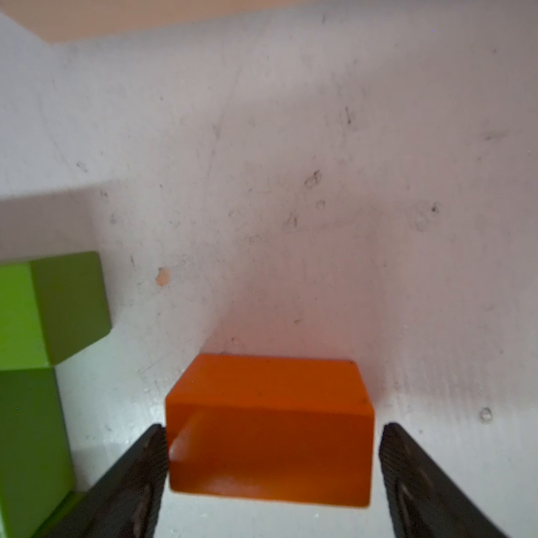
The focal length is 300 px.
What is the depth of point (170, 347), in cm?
11.5
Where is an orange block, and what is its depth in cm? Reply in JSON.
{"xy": [270, 423], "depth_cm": 8.4}
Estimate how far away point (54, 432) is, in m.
0.118
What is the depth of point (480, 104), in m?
0.095
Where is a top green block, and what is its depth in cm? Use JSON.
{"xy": [10, 316], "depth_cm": 8.6}
